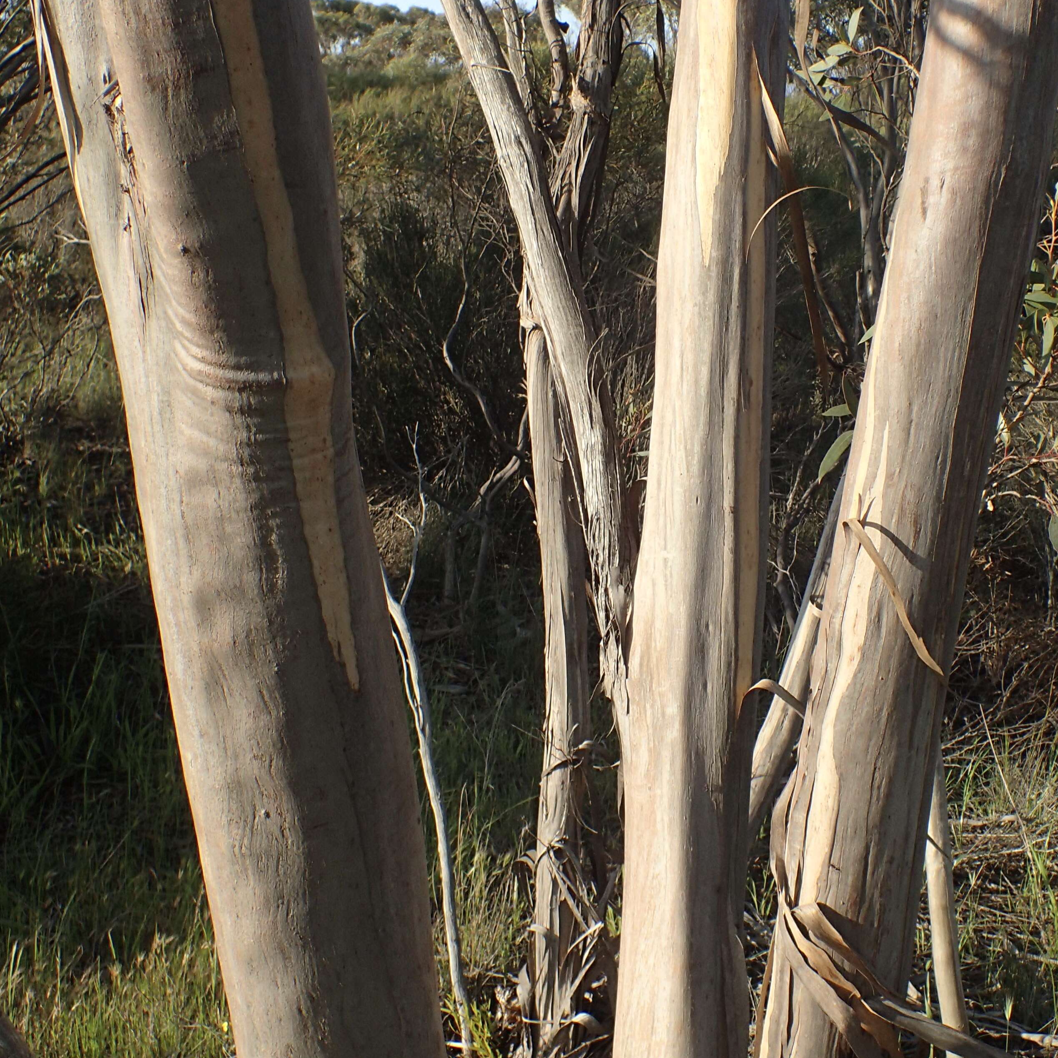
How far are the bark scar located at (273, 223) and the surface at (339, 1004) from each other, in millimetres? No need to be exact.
~380 millimetres
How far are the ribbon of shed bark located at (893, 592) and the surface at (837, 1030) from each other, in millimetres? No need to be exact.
~252 millimetres
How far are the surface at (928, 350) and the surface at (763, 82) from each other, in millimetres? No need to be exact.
~225 millimetres
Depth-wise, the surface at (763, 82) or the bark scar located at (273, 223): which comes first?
The bark scar located at (273, 223)
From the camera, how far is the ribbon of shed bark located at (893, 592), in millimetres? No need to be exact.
~799 millimetres
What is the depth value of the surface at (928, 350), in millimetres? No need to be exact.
~792 millimetres
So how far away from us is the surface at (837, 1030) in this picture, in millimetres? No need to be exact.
~831 millimetres
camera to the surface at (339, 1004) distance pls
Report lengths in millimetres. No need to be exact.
~728 millimetres
